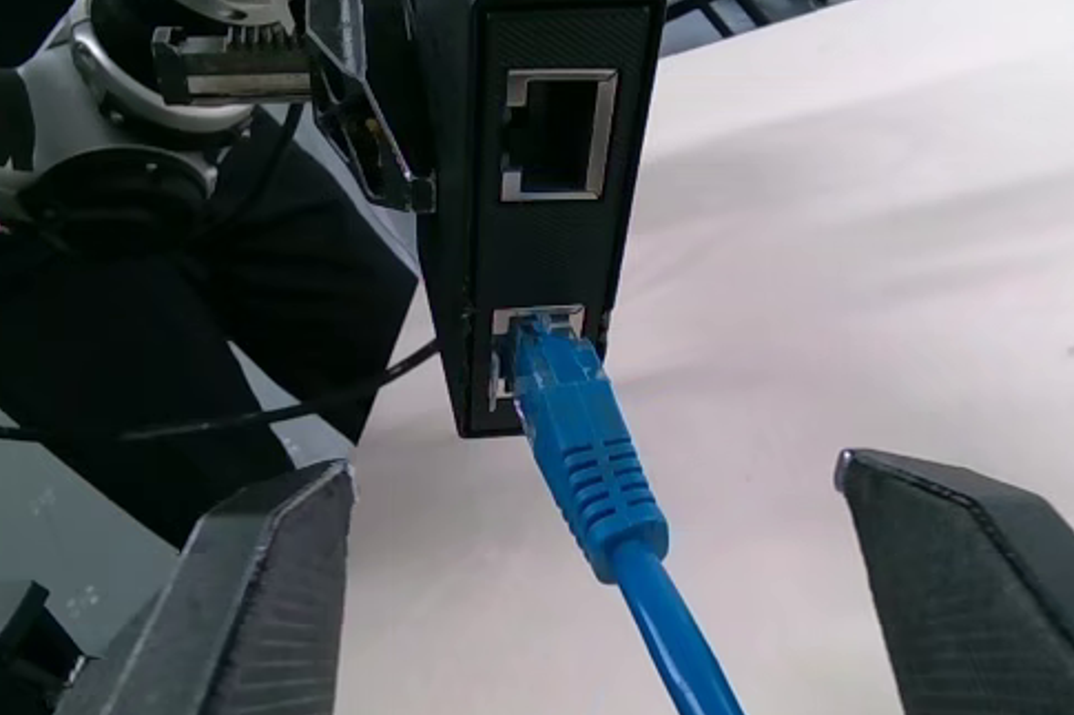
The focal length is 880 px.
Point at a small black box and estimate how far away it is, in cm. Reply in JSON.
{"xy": [537, 14], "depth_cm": 9.8}
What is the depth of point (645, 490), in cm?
10.9
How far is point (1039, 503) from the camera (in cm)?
7.5
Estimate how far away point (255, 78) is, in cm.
18.3
